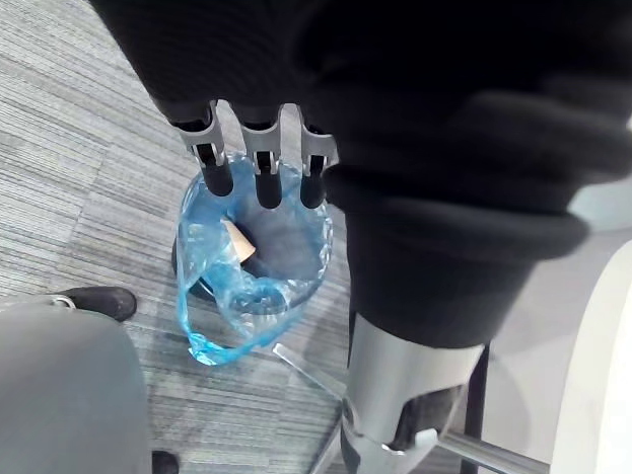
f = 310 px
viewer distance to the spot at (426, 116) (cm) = 5.0
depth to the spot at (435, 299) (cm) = 6.3
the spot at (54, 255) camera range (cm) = 50.2
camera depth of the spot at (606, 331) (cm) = 17.8
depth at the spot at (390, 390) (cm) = 8.0
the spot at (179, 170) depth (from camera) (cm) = 60.8
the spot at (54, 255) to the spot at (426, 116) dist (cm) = 62.8
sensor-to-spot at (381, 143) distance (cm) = 5.6
